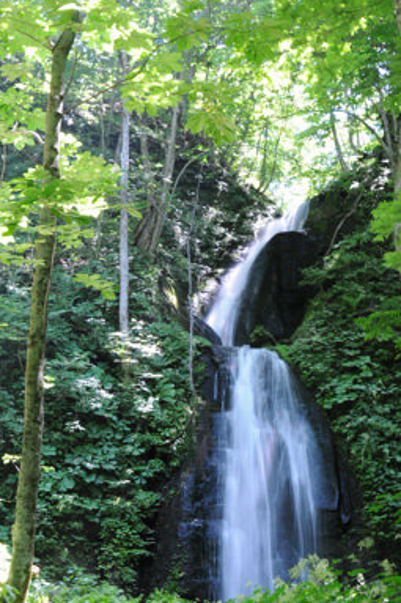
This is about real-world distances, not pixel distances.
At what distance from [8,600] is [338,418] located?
1114cm

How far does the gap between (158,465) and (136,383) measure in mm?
2453

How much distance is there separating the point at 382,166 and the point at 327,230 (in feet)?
8.72

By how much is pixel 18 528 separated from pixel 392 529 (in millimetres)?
9680

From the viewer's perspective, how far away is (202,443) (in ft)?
50.0

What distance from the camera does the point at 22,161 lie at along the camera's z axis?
25590 millimetres

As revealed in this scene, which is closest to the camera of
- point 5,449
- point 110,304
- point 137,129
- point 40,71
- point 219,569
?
point 40,71

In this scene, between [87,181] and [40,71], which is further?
[40,71]

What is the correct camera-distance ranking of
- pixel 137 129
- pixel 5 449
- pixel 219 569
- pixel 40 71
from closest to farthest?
1. pixel 40 71
2. pixel 219 569
3. pixel 5 449
4. pixel 137 129

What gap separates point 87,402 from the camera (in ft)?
52.0

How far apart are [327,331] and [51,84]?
12.7m

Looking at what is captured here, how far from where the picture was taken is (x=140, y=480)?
14880 mm

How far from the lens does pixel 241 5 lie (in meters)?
28.7

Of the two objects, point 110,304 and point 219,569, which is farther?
point 110,304

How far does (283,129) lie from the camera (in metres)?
27.4

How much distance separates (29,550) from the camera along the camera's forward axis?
6.08 m

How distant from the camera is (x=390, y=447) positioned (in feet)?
48.8

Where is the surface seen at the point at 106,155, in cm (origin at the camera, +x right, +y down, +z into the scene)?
(-362, -558, 2786)

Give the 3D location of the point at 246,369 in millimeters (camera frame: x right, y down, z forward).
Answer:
(1202, 1806, 17309)

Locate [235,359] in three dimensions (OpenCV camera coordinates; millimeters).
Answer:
(936, 1598, 17768)

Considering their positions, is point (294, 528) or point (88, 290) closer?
point (294, 528)

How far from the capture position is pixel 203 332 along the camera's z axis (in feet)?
65.5

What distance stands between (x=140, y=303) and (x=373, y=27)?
12.4 metres
